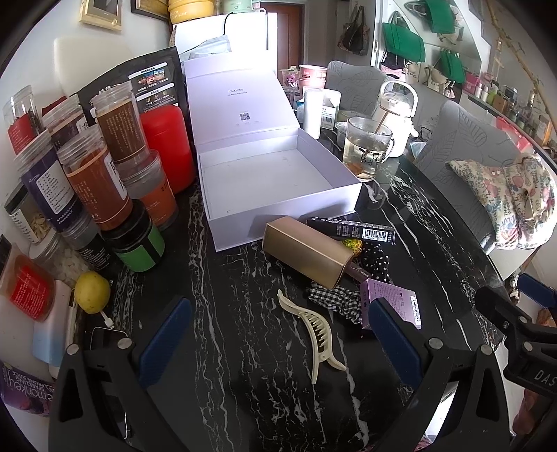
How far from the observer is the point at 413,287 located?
24.2cm

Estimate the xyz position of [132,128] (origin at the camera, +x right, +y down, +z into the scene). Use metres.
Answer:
(-0.186, -0.137, 0.202)

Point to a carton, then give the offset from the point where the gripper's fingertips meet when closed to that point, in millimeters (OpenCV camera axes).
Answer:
(306, 252), offset (32, -16, 95)

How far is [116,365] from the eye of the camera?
0.047 m

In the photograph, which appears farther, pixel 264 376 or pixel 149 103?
pixel 149 103

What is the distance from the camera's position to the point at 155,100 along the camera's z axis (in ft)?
1.024

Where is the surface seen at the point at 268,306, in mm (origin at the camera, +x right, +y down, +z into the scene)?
(-10, 81, 233)

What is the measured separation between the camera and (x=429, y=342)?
59 mm

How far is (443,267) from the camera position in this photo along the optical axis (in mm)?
259

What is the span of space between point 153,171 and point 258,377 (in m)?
0.283

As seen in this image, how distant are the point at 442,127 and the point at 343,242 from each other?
0.602 metres

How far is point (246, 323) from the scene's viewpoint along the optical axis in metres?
0.220

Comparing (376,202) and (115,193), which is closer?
(115,193)

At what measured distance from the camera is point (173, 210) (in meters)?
0.312

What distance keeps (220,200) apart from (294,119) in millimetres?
247

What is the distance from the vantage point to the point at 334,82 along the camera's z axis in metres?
0.777

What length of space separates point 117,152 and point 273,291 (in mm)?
273

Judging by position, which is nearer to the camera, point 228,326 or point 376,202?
point 228,326
